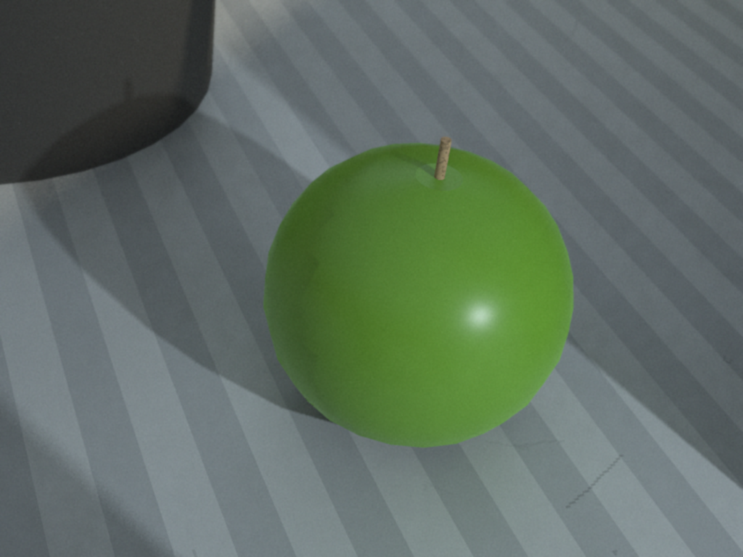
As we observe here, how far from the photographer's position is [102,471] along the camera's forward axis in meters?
0.254

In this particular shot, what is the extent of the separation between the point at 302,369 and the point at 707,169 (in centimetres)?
21.8

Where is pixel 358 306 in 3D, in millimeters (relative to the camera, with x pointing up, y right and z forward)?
(-6, -3, 228)

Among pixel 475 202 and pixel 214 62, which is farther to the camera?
pixel 214 62

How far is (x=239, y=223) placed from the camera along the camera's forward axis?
33.7cm

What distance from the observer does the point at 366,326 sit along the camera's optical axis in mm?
228

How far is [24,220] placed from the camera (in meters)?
0.325

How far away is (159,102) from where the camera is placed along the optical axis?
1.173 feet

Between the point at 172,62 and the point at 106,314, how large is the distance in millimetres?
102

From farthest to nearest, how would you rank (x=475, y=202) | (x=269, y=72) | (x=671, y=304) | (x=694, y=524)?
(x=269, y=72) → (x=671, y=304) → (x=694, y=524) → (x=475, y=202)

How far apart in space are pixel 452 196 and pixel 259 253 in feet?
0.344

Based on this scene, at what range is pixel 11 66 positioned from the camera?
12.29 inches

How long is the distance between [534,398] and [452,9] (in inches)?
9.62

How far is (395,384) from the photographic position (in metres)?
0.231

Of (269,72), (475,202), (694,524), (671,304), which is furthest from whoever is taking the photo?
(269,72)

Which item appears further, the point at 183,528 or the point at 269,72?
the point at 269,72

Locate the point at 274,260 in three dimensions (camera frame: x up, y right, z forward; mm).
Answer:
(4, -23, 249)

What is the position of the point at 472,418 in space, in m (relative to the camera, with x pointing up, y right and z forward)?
(-0.032, 0.023, 0.240)

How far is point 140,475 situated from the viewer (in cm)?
25.5

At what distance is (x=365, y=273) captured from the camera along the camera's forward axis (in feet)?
0.748

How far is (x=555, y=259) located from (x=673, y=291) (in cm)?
10.7

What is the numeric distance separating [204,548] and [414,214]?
91mm

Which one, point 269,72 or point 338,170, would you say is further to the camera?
point 269,72
